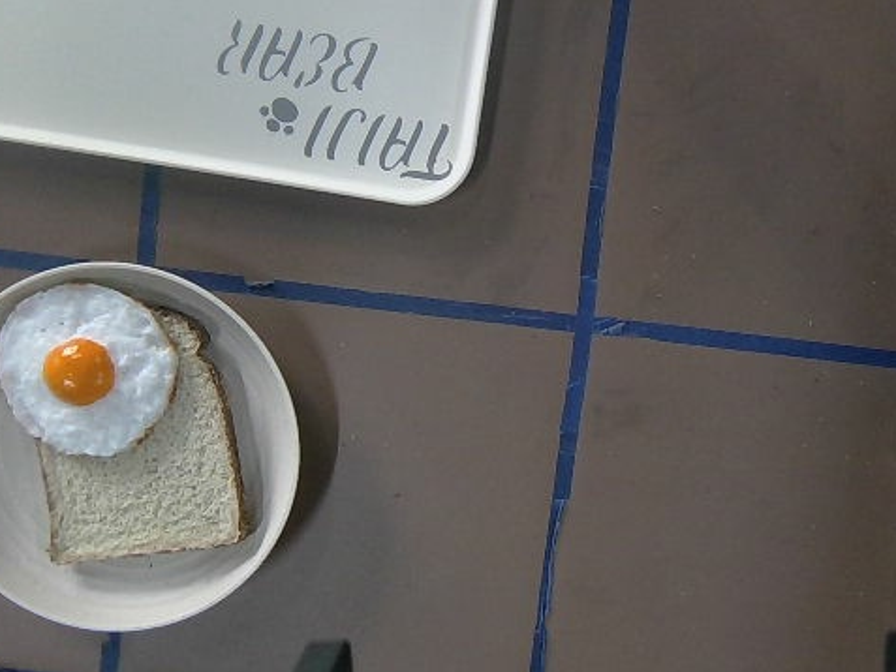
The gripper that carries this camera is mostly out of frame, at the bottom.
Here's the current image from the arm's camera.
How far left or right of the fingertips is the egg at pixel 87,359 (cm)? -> Left 25 centimeters.
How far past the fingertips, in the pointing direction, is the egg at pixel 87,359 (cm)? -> 29 centimeters.
